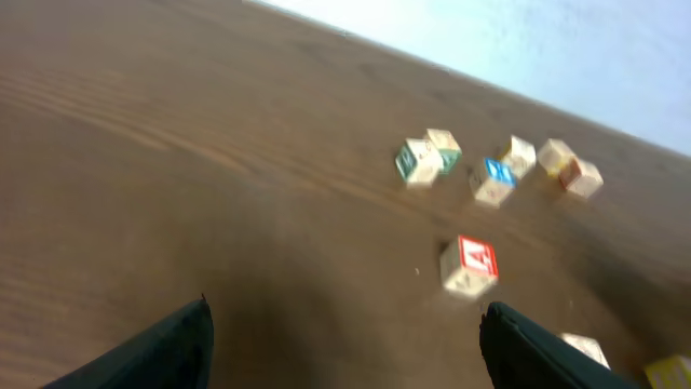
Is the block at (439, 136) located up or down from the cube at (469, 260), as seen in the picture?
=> up
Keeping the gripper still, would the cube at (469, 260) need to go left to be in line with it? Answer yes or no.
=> yes
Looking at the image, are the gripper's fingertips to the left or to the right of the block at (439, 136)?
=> left
